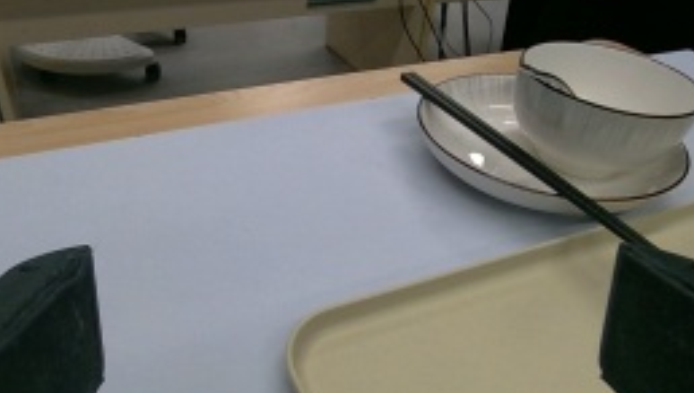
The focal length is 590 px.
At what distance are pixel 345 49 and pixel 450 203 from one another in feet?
6.098

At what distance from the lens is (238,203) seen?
366 mm

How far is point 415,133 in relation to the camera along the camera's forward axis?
463 mm

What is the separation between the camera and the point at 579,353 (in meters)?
0.288

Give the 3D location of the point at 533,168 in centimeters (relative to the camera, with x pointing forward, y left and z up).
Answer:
(36.1, -11.0, 1.6)

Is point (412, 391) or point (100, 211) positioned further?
point (100, 211)

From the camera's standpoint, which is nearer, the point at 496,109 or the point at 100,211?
the point at 100,211

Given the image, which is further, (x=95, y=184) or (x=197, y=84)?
(x=197, y=84)

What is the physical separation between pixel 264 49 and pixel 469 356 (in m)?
2.036

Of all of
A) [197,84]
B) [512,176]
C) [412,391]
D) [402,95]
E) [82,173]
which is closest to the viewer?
[412,391]

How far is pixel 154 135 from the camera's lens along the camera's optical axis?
426 mm

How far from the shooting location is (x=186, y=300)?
11.50 inches

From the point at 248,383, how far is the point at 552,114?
0.811ft

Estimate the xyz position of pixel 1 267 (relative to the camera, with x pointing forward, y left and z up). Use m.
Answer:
(0.296, 0.186, -0.038)

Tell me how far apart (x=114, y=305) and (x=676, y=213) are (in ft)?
1.120

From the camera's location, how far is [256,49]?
85.70 inches

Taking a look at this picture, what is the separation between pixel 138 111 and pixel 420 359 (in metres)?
0.345

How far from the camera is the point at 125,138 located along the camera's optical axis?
0.457 m

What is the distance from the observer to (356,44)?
6.873 ft

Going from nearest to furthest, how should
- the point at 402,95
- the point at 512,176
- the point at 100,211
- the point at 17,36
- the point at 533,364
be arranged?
the point at 533,364
the point at 100,211
the point at 512,176
the point at 402,95
the point at 17,36

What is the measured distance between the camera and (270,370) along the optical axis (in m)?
0.262

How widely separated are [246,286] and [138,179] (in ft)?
0.416

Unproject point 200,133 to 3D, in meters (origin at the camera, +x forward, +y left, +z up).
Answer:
(0.434, 0.111, 0.047)
